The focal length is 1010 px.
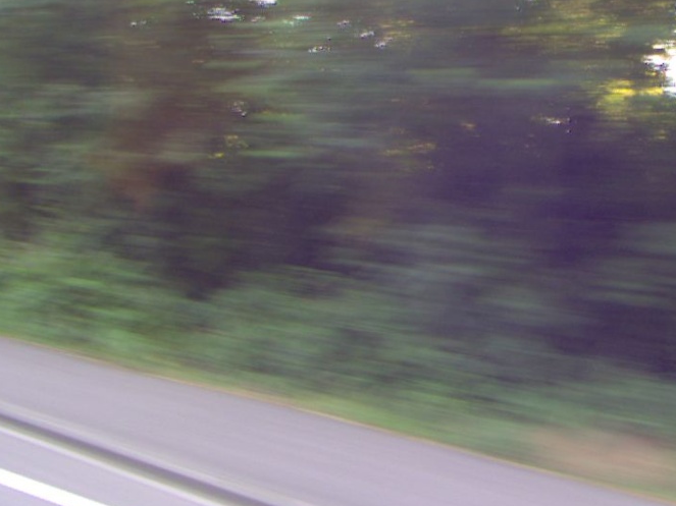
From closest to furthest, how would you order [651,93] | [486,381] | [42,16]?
[651,93] < [486,381] < [42,16]

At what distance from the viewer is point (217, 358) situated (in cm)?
1303

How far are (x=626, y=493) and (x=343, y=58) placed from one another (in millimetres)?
5027

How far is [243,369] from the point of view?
44.3 ft

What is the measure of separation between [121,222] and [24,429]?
7.02 meters

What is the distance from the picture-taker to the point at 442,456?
29.6 feet

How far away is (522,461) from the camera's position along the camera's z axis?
360 inches

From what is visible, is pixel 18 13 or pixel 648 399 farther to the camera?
pixel 18 13

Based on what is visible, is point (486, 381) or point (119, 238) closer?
point (486, 381)

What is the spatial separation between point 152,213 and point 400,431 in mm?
7035

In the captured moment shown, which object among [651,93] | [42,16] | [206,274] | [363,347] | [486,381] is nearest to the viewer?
[651,93]

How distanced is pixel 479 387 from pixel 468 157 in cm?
433

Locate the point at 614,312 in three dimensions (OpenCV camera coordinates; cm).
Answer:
(315, 64, 1116)

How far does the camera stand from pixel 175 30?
13045mm

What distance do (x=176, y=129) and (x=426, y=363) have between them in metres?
6.72

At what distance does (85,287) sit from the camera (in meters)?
15.3

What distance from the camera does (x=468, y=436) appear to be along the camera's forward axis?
981cm

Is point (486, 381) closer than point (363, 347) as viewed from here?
Yes

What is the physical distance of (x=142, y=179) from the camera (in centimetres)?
1597

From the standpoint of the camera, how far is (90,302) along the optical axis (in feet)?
52.1

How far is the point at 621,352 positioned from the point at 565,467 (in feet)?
8.44

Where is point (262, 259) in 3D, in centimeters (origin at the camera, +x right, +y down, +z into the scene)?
(-110, 11, 1576)

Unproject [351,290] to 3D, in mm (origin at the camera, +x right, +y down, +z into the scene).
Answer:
(220, 530, 14737)
